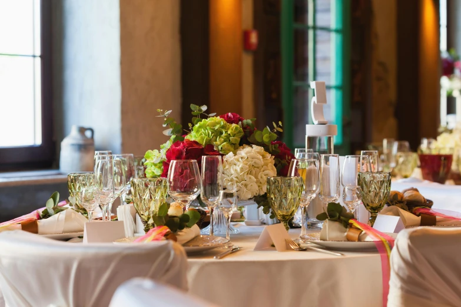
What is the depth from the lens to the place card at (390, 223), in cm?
300.6
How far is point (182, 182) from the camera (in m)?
2.93
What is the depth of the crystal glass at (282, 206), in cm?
296.5
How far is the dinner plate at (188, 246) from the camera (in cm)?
283.6
